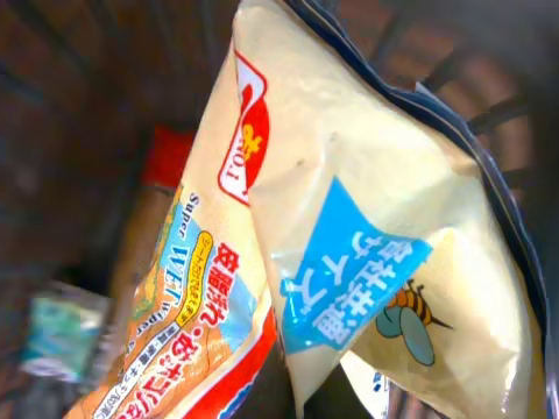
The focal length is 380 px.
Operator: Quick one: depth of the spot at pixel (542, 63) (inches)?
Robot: 17.8 in.
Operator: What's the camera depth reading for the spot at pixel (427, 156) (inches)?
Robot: 3.4 in.
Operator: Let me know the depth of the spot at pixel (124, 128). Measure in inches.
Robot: 13.1 in.
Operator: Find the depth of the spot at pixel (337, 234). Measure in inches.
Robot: 3.3 in.
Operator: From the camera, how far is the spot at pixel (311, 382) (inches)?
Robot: 2.6 in.
